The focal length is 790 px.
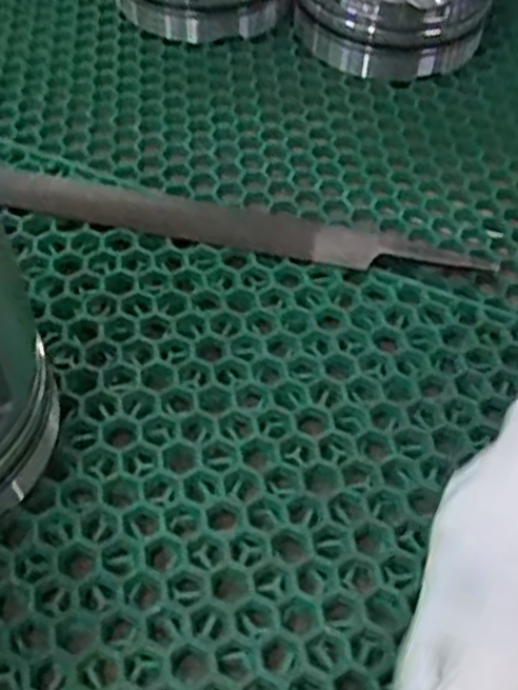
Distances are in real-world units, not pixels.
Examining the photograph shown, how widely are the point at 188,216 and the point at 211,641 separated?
157 mm

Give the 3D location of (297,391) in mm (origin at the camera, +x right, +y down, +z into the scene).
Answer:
(13, 16, 258)

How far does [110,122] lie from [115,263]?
84 millimetres

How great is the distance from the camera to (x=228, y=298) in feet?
0.928

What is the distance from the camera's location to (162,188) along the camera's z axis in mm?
316

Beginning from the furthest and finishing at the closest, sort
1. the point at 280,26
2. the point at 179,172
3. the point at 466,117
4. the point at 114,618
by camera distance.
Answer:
the point at 280,26 → the point at 466,117 → the point at 179,172 → the point at 114,618

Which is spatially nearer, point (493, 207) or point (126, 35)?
point (493, 207)

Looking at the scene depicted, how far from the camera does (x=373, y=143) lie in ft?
1.132

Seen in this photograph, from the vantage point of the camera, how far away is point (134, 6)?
38.3 cm

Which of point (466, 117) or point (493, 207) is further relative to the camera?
point (466, 117)

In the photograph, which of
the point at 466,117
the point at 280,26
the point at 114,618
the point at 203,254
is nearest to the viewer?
the point at 114,618

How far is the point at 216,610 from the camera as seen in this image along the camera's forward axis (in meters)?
0.213

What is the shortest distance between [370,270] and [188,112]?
0.119 metres

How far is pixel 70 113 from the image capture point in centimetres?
34.5

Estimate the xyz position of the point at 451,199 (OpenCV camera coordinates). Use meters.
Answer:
(0.078, -0.059, 0.327)

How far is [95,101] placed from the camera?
35.1 cm

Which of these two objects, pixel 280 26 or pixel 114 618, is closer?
pixel 114 618

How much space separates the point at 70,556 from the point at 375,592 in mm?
87

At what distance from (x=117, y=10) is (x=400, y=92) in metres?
0.142

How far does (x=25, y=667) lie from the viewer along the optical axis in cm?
20.1

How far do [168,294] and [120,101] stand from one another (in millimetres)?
116

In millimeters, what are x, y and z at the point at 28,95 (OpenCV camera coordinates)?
(-99, -107, 352)

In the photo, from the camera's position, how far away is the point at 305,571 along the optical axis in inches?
8.74
